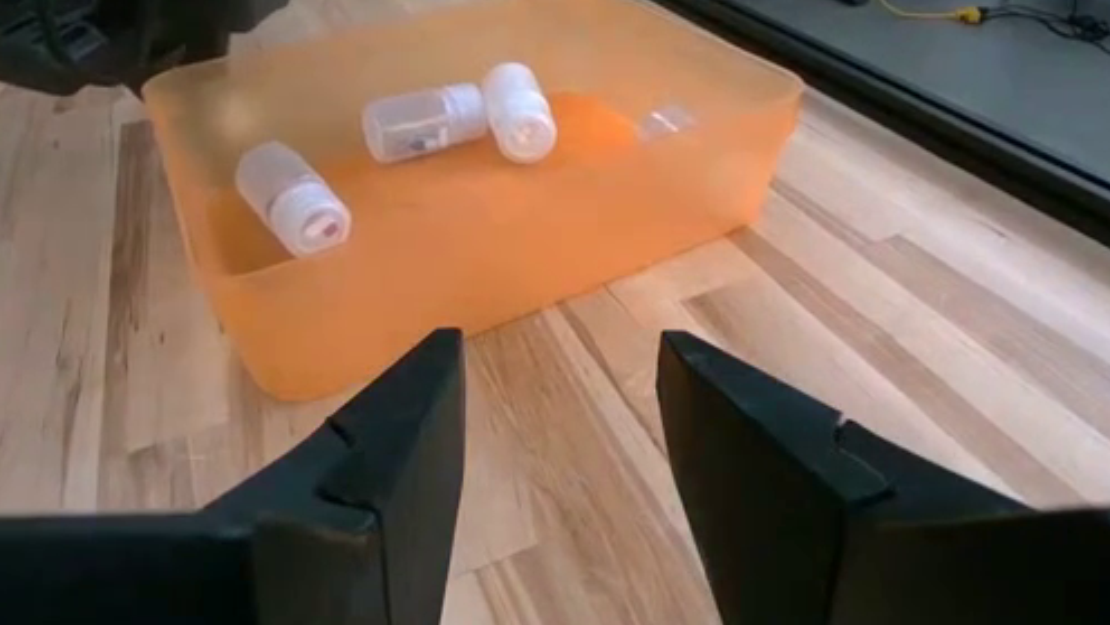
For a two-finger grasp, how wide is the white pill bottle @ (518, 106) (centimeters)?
Approximately 3.0 centimeters.
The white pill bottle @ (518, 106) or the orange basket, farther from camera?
The white pill bottle.
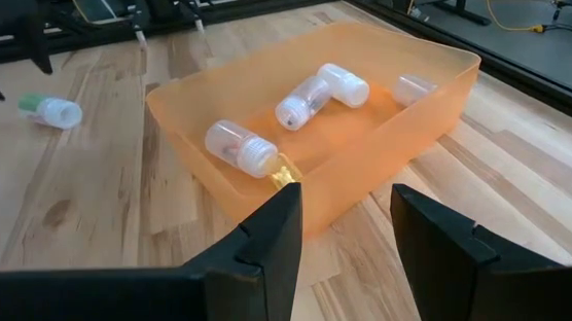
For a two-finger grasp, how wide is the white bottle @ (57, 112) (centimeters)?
Approximately 3.1 centimeters.
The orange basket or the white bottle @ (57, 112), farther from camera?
The white bottle.
